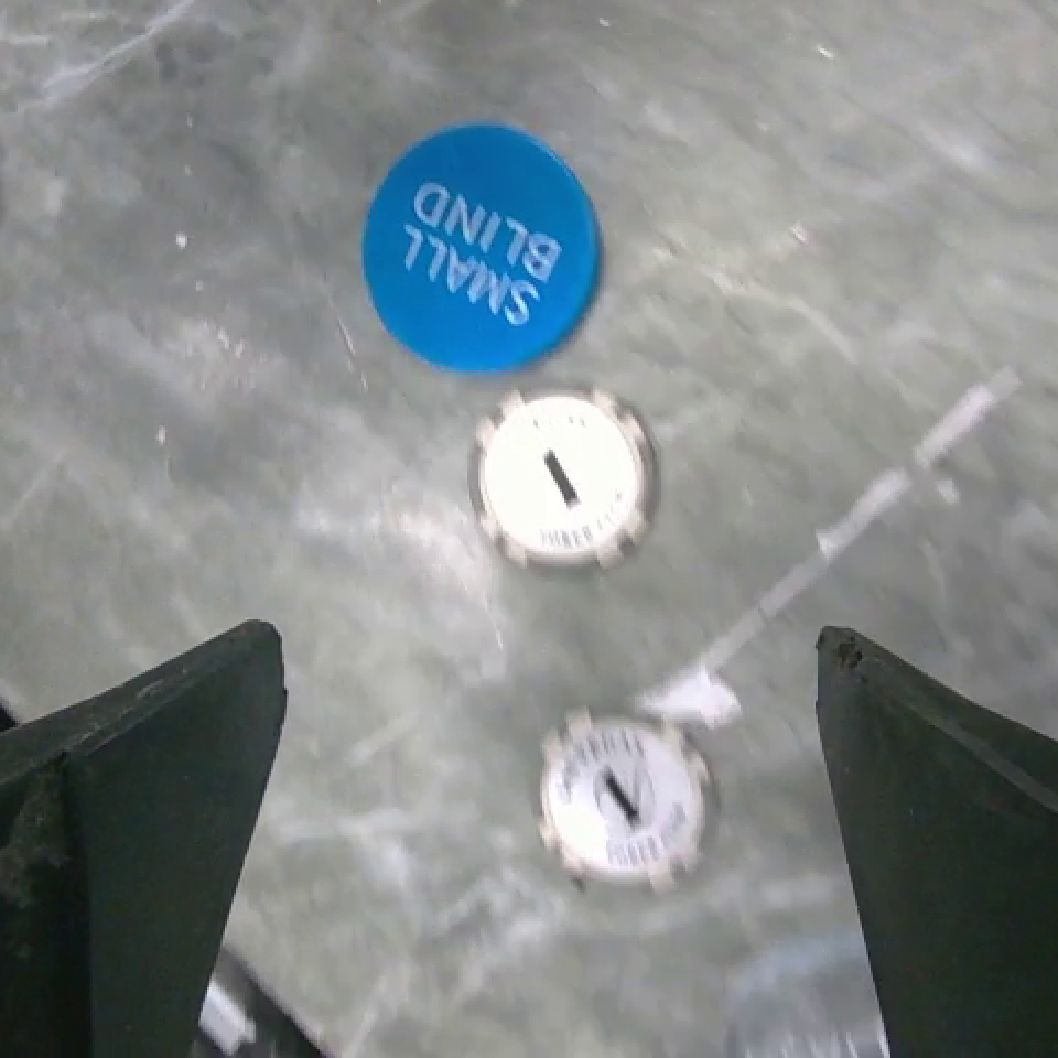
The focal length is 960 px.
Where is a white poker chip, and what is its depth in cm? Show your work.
Pixel: (560, 452)
Opposite edges: (472, 478), (653, 478)
Span in the image = 653 - 472 = 181 px
Physical span: about 3.9 cm
Depth = focal length * physical span / span in the image = 960 * 3.9 / 181 = 20.7 cm
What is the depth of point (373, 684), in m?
0.217
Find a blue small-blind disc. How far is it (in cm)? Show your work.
Pixel: (483, 252)
Opposite edges: (481, 124), (481, 371)
Span in the image = 371 - 124 = 247 px
Physical span: about 5.0 cm
Depth = focal length * physical span / span in the image = 960 * 5.0 / 247 = 19.4 cm
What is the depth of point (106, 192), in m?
0.218
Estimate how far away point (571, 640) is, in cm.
20.7
